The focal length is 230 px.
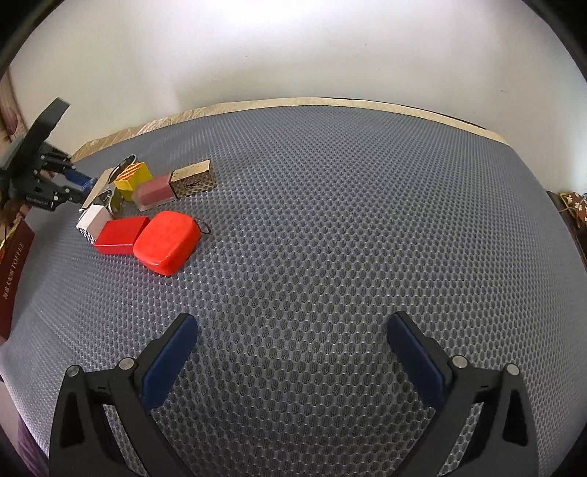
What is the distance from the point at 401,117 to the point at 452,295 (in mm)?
264

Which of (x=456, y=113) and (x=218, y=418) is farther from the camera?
(x=456, y=113)

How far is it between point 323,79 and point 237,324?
0.41 metres

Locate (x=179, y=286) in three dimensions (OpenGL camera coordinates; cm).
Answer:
(-7.2, -2.2, -13.3)

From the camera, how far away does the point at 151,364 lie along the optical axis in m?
0.07

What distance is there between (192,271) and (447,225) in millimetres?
188

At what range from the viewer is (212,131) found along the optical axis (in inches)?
10.19

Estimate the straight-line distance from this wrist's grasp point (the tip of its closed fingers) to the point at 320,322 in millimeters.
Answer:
21

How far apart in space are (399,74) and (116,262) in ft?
1.61

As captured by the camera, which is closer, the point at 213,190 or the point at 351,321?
the point at 351,321

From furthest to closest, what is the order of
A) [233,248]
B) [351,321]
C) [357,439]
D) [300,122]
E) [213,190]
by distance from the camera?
[300,122], [213,190], [233,248], [351,321], [357,439]

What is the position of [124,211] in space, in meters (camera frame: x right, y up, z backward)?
(-0.172, 0.043, -0.187)

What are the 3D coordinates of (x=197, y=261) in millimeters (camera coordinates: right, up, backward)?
(-62, -6, -143)

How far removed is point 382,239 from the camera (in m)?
0.14

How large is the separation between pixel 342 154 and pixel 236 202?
0.360 feet

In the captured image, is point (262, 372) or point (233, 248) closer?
point (262, 372)

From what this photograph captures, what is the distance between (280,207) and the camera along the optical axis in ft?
0.53

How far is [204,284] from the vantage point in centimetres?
13.3

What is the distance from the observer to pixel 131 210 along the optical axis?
18.6cm

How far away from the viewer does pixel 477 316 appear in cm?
10.2

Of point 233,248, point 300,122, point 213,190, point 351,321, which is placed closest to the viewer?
point 351,321

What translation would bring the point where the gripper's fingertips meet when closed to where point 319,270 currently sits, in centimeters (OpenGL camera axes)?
(1.6, 2.6, -0.3)

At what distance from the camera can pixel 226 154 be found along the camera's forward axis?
0.21 m

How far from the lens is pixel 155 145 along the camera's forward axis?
0.27 m

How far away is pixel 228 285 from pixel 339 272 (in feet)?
0.22

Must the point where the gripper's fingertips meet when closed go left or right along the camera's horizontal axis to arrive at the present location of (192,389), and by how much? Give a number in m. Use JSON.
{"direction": "left", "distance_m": 0.054}

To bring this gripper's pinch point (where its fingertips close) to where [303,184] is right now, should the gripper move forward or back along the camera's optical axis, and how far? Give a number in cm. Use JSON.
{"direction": "forward", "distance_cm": 4.7}
